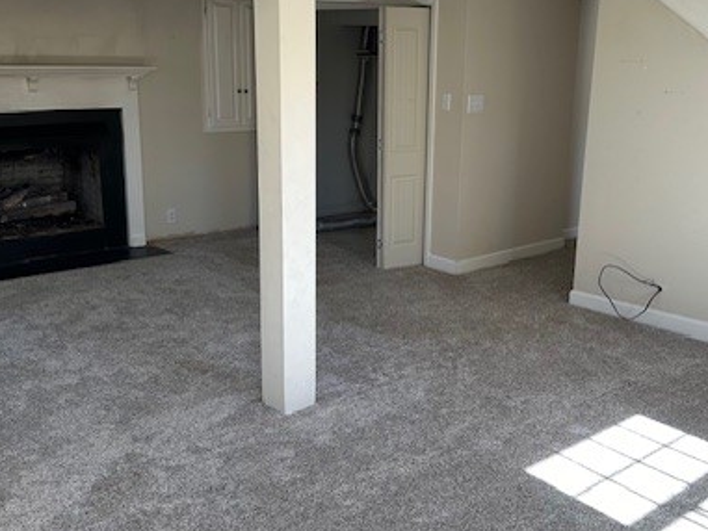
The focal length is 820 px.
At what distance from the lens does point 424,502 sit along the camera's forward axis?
302cm

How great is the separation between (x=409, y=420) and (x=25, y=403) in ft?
5.81

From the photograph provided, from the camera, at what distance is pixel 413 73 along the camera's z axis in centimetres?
595

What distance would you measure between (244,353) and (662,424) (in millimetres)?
2155

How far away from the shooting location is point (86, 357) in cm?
441

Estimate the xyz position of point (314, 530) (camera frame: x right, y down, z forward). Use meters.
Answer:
(-0.13, 0.91, 2.84)

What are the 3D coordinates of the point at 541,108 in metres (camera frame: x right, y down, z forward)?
(1.44, -1.20, 6.27)

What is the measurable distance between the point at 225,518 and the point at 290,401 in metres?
0.90

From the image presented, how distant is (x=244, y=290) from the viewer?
560cm

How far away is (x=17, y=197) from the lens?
249 inches

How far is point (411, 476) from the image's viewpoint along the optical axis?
321 cm

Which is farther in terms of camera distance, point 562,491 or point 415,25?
point 415,25

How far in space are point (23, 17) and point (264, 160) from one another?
3.27 m

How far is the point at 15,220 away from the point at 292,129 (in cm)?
371

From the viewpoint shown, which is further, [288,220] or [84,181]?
[84,181]

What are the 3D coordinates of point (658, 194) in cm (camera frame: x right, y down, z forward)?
(182, -43, 487)

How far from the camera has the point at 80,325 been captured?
16.0 feet

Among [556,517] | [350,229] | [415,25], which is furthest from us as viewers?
[350,229]

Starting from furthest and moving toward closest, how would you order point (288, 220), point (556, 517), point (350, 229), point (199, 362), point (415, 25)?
point (350, 229), point (415, 25), point (199, 362), point (288, 220), point (556, 517)

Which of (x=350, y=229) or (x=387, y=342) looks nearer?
(x=387, y=342)

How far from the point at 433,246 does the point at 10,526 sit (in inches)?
155

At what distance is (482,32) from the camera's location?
18.8 feet

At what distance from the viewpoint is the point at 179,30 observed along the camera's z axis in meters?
6.64
